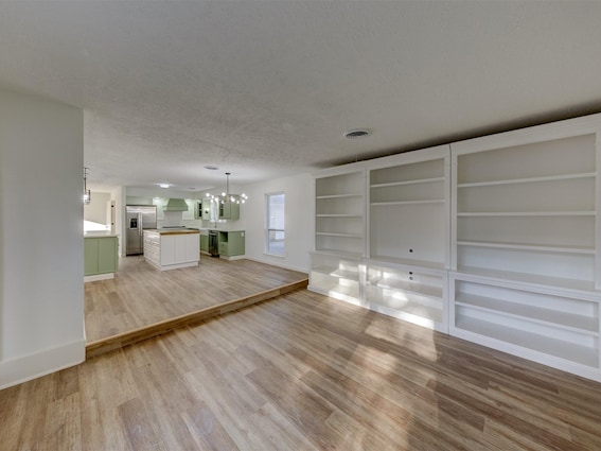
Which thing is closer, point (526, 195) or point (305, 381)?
point (305, 381)

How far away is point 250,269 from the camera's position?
5831 mm

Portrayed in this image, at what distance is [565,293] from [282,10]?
128 inches

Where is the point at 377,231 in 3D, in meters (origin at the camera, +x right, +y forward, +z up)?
(1.30, 4.06, -0.11)

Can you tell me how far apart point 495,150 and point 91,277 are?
277 inches

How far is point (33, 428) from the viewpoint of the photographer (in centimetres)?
144

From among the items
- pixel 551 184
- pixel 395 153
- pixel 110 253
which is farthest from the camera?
pixel 110 253

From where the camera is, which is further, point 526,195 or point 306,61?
point 526,195

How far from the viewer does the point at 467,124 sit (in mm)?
2597

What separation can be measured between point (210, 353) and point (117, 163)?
3.82 meters

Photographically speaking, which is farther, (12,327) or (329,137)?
(329,137)

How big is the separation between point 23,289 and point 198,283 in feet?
8.92

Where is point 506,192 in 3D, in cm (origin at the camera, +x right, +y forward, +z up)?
(243, 292, 39)

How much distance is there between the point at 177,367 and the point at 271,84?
2.57 metres

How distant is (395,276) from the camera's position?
382 centimetres

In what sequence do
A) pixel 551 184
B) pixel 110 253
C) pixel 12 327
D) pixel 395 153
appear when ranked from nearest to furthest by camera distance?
pixel 12 327 → pixel 551 184 → pixel 395 153 → pixel 110 253

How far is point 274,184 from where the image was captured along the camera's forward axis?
6210mm

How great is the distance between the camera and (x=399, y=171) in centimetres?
390

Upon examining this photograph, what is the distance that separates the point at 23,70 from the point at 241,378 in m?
2.81

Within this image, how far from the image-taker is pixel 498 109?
226cm

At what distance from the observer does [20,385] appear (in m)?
1.79

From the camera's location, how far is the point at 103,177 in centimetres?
535

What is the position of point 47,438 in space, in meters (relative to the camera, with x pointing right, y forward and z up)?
(-1.59, 1.37, -1.33)
